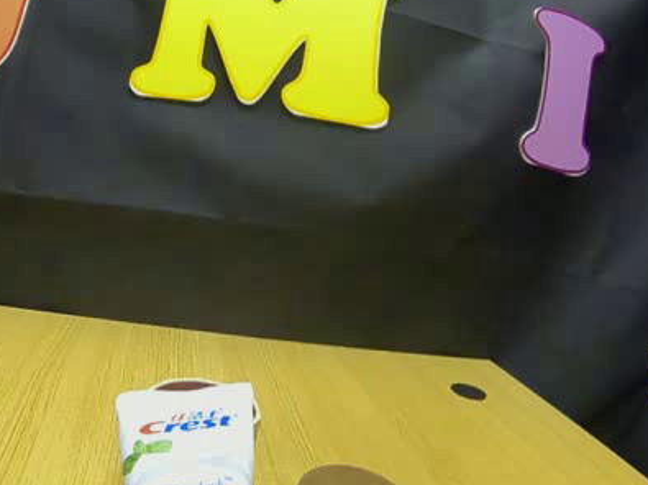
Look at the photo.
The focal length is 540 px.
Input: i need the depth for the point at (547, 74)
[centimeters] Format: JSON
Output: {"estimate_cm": 74.1}
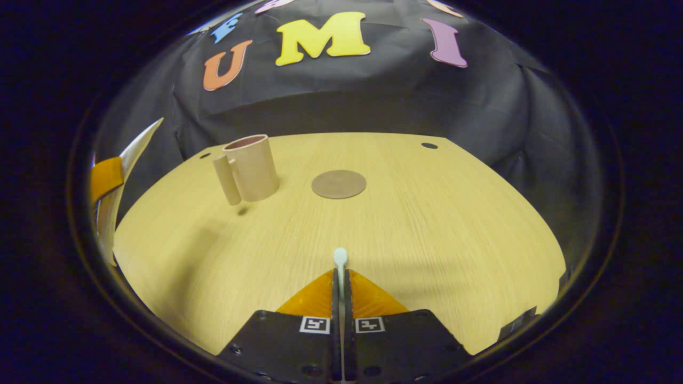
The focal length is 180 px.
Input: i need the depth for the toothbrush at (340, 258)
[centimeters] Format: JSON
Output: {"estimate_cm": 16.1}
